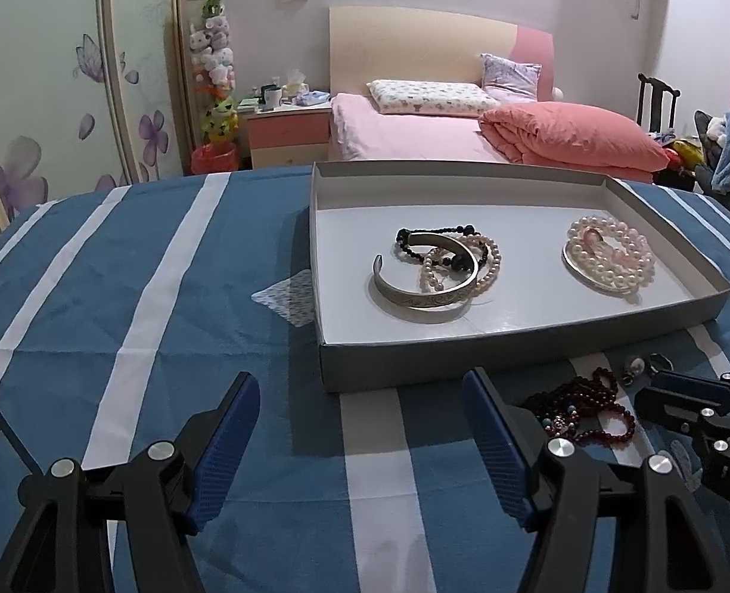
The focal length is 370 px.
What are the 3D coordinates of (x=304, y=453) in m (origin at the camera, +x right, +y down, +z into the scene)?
(-0.026, 0.067, 0.145)

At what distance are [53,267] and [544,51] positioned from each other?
263.5cm

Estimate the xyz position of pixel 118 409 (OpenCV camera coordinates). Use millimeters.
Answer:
(-125, 59, 150)

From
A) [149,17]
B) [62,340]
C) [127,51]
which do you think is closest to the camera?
[62,340]

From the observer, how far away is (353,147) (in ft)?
4.234

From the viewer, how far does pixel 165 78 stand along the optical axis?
1.452 m

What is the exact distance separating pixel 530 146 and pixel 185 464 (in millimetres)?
1328

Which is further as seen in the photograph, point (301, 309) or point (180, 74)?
point (180, 74)

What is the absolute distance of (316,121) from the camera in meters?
1.720

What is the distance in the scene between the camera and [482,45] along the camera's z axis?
1.762 m

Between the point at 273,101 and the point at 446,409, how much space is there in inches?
76.64

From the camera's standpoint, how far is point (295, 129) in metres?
1.733

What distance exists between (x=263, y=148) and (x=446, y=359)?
6.222 feet

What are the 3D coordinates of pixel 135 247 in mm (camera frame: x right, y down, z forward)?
(-189, -39, 259)

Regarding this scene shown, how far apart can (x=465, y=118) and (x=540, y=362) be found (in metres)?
1.796

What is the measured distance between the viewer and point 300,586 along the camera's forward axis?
0.101m

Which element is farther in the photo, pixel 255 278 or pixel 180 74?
pixel 180 74

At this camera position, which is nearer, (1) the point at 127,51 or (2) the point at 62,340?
(2) the point at 62,340

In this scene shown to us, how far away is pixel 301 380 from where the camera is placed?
0.572 feet

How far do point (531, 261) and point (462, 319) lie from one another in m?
0.089

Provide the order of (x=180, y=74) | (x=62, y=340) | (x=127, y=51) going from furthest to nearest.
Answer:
(x=180, y=74) > (x=127, y=51) > (x=62, y=340)

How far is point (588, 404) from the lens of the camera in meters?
0.157

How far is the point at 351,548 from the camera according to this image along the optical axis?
0.376ft
